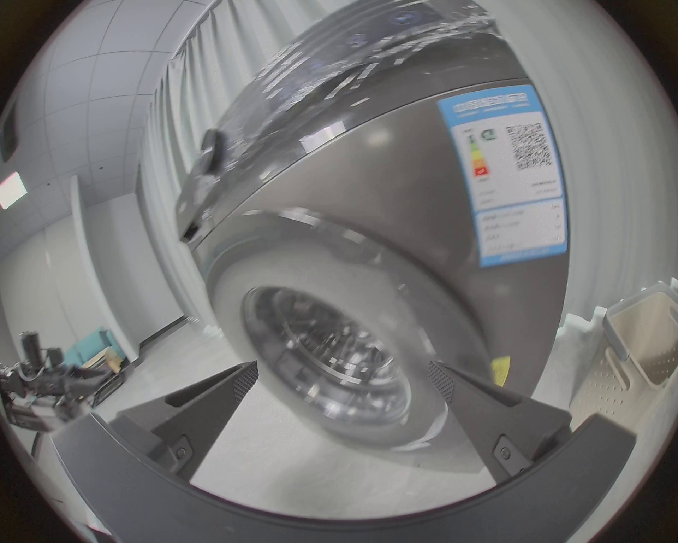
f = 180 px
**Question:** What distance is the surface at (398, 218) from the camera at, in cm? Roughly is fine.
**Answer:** 13 cm

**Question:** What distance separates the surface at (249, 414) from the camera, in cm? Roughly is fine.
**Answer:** 70 cm

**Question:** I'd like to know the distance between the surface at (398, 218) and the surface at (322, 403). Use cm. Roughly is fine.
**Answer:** 41 cm

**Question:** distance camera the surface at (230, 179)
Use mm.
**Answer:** 182 mm

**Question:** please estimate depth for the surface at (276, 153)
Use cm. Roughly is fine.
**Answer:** 15 cm

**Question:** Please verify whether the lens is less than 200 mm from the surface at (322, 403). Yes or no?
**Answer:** no

